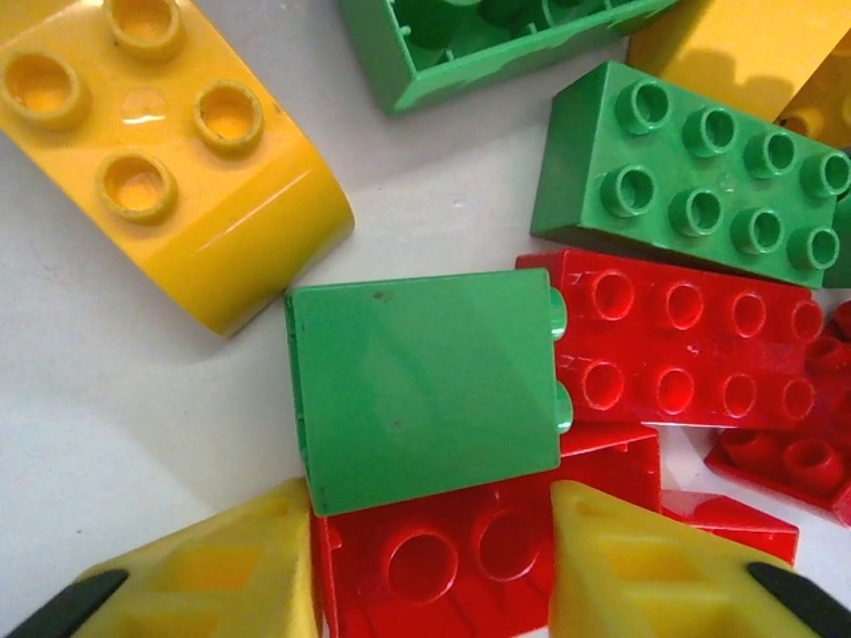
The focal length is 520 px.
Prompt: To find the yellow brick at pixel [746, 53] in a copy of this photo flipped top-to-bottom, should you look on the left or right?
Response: right

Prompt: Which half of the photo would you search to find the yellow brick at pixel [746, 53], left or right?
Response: right

